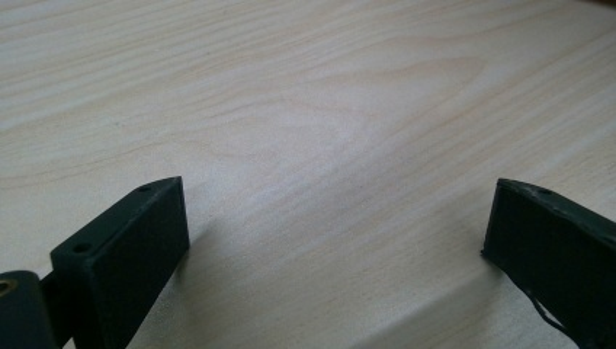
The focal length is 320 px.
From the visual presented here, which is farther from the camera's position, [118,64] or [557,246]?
[118,64]

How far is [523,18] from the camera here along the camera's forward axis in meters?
0.144

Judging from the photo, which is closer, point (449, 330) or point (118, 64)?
point (449, 330)

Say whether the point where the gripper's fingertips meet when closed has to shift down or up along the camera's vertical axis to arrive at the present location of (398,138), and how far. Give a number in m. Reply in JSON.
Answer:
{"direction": "up", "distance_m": 0.021}

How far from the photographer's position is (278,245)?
0.325 feet

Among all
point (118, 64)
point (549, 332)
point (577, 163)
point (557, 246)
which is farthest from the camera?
point (118, 64)

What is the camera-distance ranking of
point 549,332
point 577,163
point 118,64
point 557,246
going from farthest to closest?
point 118,64 → point 577,163 → point 549,332 → point 557,246

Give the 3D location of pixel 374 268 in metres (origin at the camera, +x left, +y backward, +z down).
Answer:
(-0.020, -0.095, 0.028)

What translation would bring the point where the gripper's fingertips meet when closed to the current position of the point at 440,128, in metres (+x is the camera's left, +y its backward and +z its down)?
(-0.040, -0.004, -0.025)

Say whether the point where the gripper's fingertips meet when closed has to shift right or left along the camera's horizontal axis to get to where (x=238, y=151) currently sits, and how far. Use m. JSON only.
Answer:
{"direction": "left", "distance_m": 0.035}

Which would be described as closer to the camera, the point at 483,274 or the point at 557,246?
the point at 557,246

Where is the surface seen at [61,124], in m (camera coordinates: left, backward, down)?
(0.097, -0.123, -0.020)

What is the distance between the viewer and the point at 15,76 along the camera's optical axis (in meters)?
0.135

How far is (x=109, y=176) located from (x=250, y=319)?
0.234 feet

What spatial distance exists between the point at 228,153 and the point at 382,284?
0.225 ft

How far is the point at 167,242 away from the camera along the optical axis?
7.7 cm

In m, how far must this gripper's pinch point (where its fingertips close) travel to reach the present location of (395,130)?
0.034

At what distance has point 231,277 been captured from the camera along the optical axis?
0.095 metres

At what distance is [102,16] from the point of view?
15.2 cm

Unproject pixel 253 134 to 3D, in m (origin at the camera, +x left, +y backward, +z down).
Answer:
(0.021, -0.118, -0.015)

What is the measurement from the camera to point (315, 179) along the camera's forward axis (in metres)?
0.109

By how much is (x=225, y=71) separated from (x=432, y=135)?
88mm

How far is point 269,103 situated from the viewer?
12.5cm

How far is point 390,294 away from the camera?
0.301 feet

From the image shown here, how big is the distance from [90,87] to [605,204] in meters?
0.196

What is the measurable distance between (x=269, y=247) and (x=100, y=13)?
0.477 feet

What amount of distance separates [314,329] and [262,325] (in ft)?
0.049
